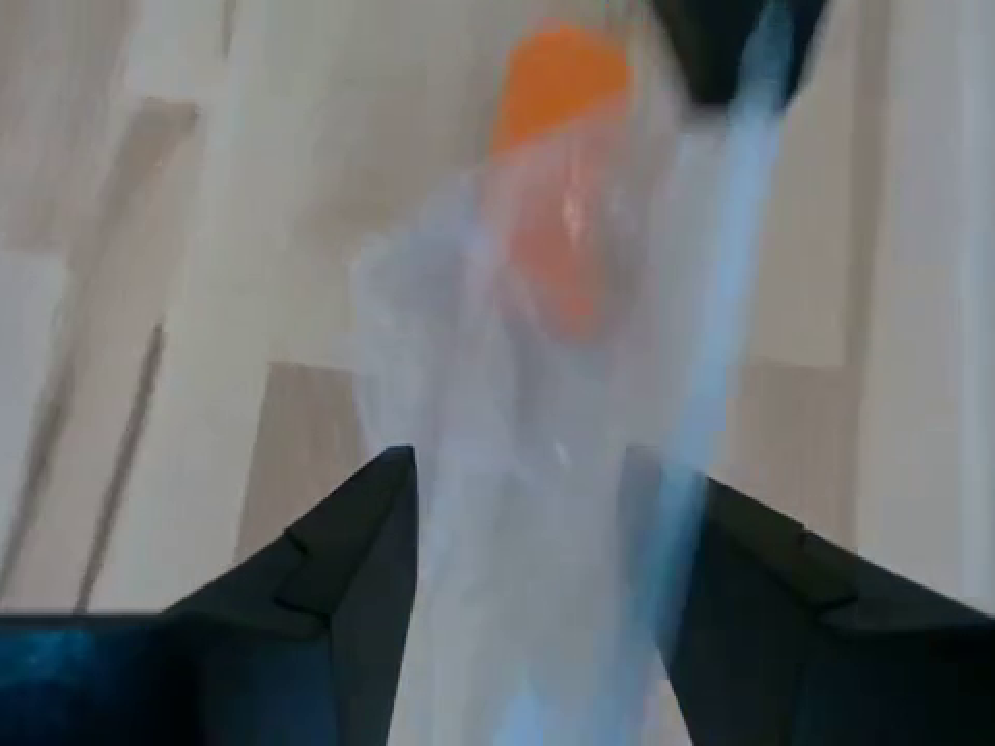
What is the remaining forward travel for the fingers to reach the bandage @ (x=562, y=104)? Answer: 20.2 cm.
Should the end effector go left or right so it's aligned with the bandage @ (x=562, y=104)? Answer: Right.
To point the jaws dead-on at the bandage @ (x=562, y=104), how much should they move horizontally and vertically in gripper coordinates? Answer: Right: 3.2 cm / up: 6.1 cm.
